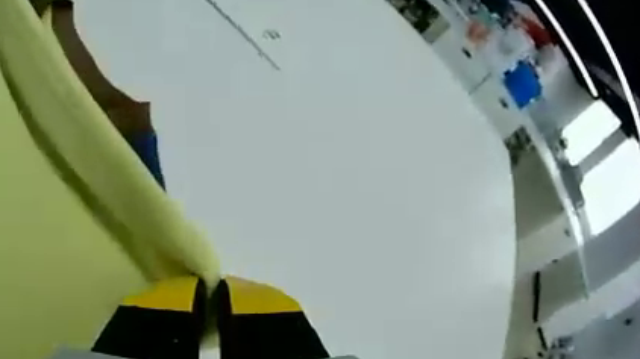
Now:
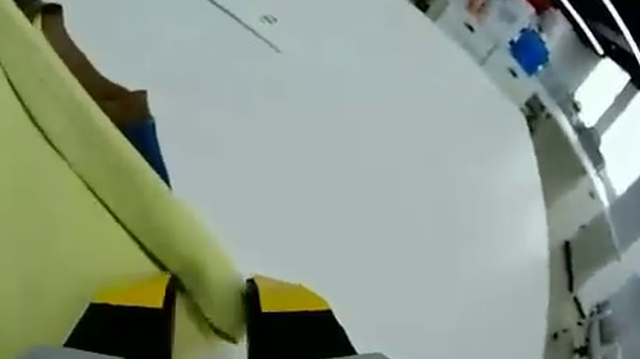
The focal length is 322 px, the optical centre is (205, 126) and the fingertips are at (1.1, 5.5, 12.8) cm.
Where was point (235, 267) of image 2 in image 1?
[220, 272]
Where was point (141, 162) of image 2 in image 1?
[142, 178]
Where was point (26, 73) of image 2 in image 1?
[31, 70]
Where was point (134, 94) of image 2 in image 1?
[138, 105]
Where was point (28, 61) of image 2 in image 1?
[33, 57]
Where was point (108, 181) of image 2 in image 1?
[109, 191]
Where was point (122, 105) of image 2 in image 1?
[127, 115]
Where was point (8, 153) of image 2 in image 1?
[11, 154]
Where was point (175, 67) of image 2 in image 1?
[176, 76]
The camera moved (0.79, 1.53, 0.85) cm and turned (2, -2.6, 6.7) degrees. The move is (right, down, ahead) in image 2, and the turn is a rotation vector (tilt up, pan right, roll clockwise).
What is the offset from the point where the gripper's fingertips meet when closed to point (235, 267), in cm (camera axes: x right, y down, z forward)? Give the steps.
Match in image 1: (220, 272)
Lens distortion: too large to triangulate
Depth by eye ≈ 14.1 cm
Right of the camera ≈ 1.4 cm
Down from the camera ≈ 6.6 cm
From the fingertips = (right, down, depth) - fingertips = (1.4, 6.6, 14.1) - (1.1, 5.5, 12.8) = (0.3, 1.1, 1.3) cm
Would the fingertips close on that exact spot? maybe
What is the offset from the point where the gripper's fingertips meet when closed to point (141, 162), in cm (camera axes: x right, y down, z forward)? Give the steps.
Match in image 1: (142, 178)
Lens distortion: small
Without the rotation = (142, 178) rotated by (-2, 2.6, -6.7) degrees = (164, 195)
Parallax in y = 195 - 162 = 33 px
Pixels from centre = 195 - 126 = 69 px
Depth = (focal length × move down - pixels from centre × move ahead) / parallax = (322 × 1.53 - 69 × 0.85) / 33 = (492.66 - 58.65) / 33 = 434.01 / 33 = 13.2 cm
Right of the camera = (x - centre x) × depth / focal length = (141 - 205) × 13.2 / 322 = -2.6 cm
Down from the camera = (y - centre y) × depth / focal length = (162 - 126) × 13.2 / 322 = 1.5 cm
From the fingertips = (right, down, depth) - fingertips = (-2.6, 1.5, 13.2) - (1.1, 5.5, 12.8) = (-3.7, -4.0, 0.4) cm
Would the fingertips close on that exact spot? no
